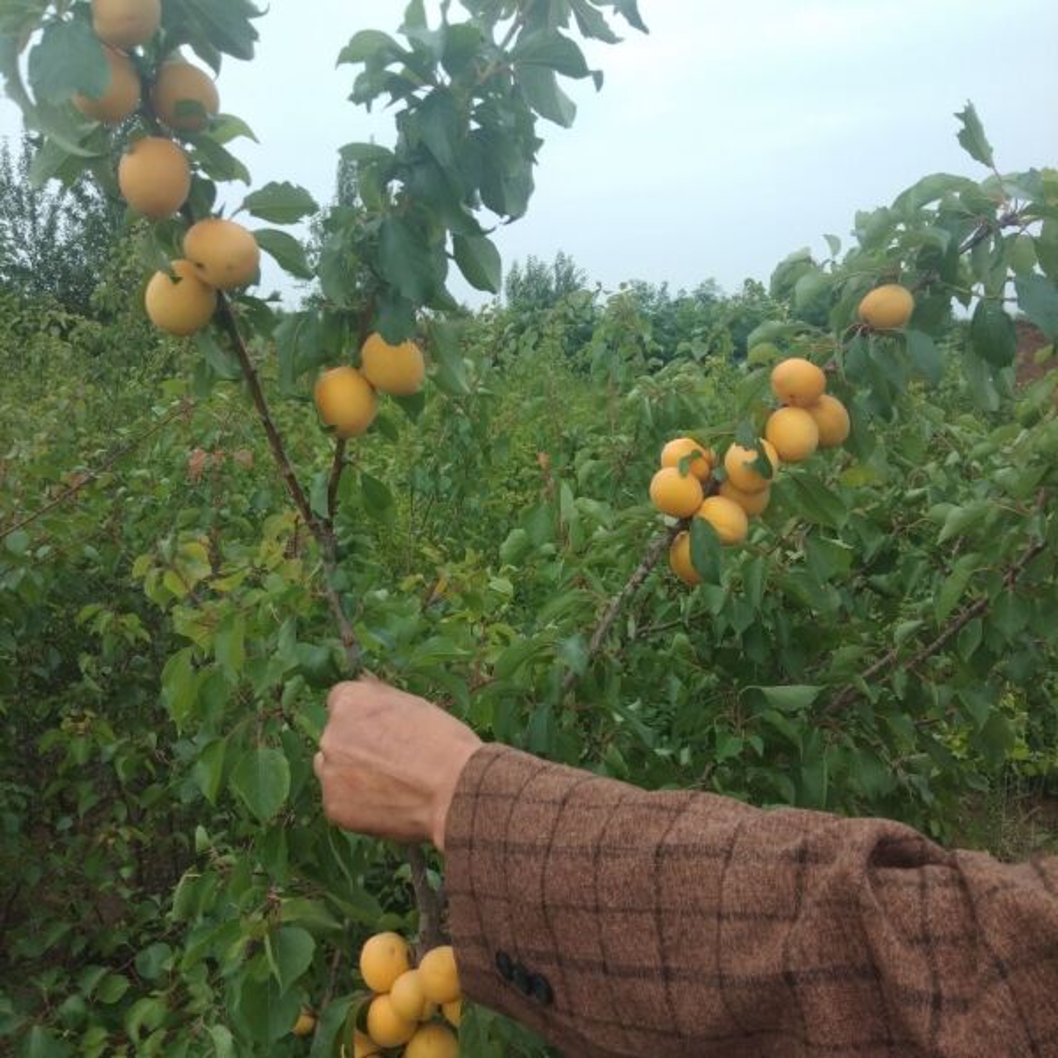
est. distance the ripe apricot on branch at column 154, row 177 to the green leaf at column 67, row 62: 91 millimetres
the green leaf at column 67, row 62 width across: 46 millimetres
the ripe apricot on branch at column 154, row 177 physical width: 41 millimetres
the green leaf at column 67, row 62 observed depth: 843 millimetres
